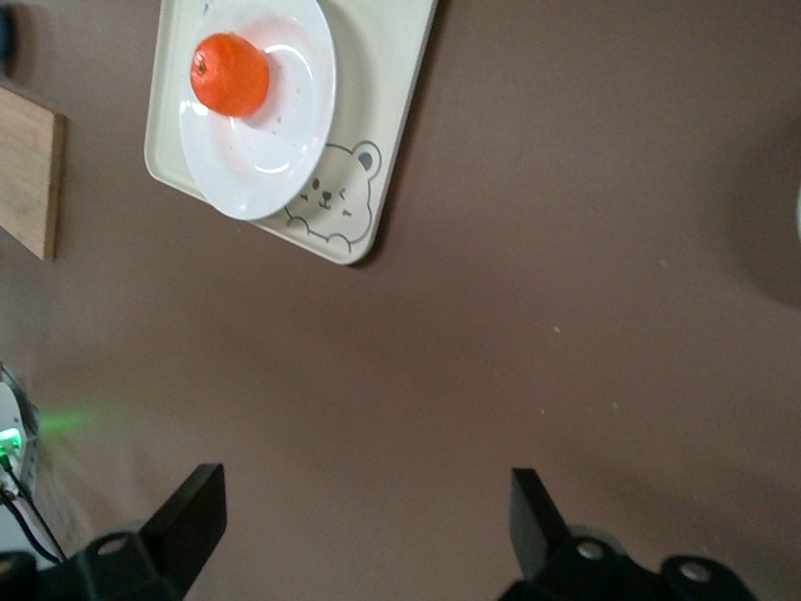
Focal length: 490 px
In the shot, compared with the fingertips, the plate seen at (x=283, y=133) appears higher.
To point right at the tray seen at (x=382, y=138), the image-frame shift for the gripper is up.
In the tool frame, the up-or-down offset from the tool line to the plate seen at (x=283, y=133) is 19 cm up.
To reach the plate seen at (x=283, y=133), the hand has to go left.
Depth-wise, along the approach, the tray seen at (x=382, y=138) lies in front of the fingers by 28 cm.
